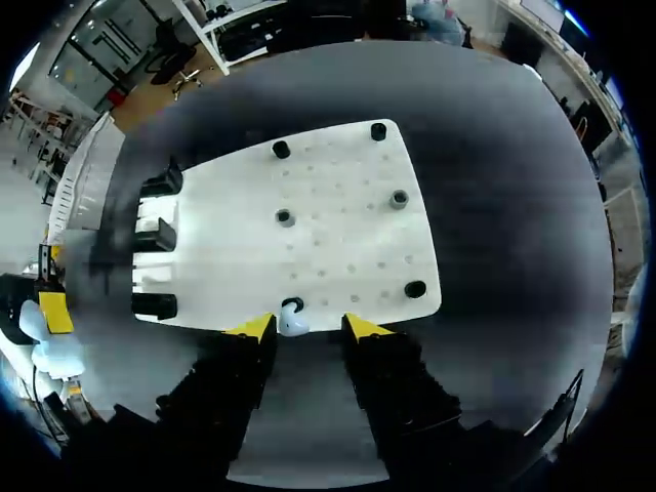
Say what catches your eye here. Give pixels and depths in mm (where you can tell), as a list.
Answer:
- small earbud (292, 323)
- white board (338, 236): 149 mm

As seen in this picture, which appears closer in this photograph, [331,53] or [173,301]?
[173,301]

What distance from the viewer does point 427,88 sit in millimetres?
169

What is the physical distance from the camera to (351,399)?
126 millimetres

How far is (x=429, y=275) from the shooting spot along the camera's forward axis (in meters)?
0.13

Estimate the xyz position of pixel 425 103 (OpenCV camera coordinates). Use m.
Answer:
(0.110, -0.136, 0.165)

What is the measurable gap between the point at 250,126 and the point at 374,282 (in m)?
0.19

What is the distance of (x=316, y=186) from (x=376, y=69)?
17.4cm

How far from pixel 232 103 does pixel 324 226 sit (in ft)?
0.67

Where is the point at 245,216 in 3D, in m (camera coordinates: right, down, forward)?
(-0.056, -0.018, 0.166)

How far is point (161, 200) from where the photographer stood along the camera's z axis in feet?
0.64

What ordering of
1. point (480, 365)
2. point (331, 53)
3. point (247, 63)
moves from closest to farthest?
1. point (480, 365)
2. point (331, 53)
3. point (247, 63)

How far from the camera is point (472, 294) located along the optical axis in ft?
0.41

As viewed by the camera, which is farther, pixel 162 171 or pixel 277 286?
pixel 162 171

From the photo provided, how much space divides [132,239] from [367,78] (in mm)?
342

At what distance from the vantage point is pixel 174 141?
0.23 m

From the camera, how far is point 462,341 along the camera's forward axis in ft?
0.39

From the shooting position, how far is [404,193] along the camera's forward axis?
13.5 cm
